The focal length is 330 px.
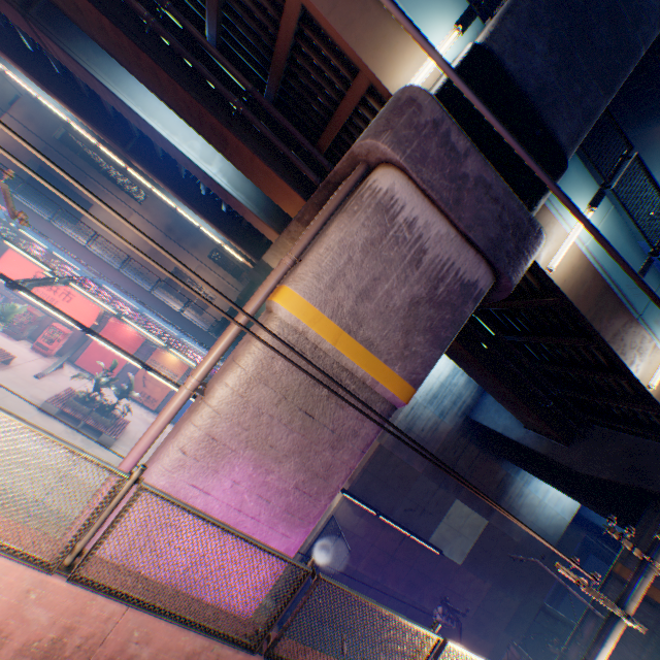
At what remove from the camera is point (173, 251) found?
140 feet

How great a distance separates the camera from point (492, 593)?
802 inches

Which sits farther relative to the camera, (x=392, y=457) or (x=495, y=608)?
(x=495, y=608)

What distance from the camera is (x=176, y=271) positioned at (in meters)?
45.1

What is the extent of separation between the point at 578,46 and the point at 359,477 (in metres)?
17.2

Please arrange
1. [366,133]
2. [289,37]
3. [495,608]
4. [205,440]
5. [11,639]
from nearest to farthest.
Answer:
[11,639]
[205,440]
[366,133]
[289,37]
[495,608]

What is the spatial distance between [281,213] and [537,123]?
10.3 metres

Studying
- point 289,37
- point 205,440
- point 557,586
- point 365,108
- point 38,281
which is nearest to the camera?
point 205,440

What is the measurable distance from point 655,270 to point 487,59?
24.1 ft

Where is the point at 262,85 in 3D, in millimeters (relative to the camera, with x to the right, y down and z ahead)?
(-1804, -6541, 8812)

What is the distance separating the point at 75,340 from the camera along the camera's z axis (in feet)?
75.5

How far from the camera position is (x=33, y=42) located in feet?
65.3

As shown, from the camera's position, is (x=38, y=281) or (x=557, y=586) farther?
(x=557, y=586)

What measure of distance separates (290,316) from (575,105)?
23.9ft

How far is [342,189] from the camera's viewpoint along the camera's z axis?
5957 millimetres

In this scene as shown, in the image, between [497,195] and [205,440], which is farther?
[497,195]

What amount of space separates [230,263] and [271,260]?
32113 mm

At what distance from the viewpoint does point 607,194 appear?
20859mm

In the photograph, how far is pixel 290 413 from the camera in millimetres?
5652

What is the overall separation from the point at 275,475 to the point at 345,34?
7.97 meters

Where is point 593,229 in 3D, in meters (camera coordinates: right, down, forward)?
(1.49, -0.57, 1.87)

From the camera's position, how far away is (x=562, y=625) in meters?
25.7

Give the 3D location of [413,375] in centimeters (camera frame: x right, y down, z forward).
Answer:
(157, 87, 622)
